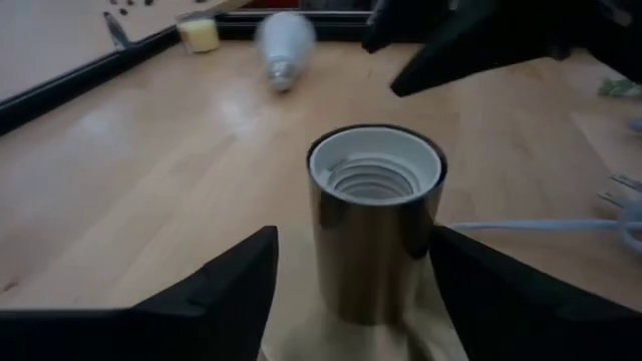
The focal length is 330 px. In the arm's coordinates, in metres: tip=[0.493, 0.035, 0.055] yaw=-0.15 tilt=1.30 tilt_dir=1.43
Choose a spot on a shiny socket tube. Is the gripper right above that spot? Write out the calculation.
Shiny socket tube: at (376, 231)
Spot straight below the gripper: (351, 290)
Error right in the picture ≈ 0.006 m
Error up in the picture ≈ -0.010 m (measured in the arm's xy plane; from this camera angle, the point appears above the landing spot)
Picture right, in the arm's axes = (cos(yaw), sin(yaw)) = (cos(-0.15), sin(-0.15)) = (0.989, -0.149)
Picture up, in the arm's axes = (-sin(yaw), cos(yaw)) = (0.149, 0.989)
Move = error right × picture right + error up × picture up = 0.006 × (0.989, -0.149) + (-0.010) × (0.149, 0.989) = (0.004, -0.011) m
Goal = tip + move = (0.493, 0.035) + (0.004, -0.011) = (0.497, 0.024) m
Length of the move = √(0.004² + (-0.011)²) = 0.012 m
Lined up (within 0.02 m)? 0.012 < 0.02, so yes
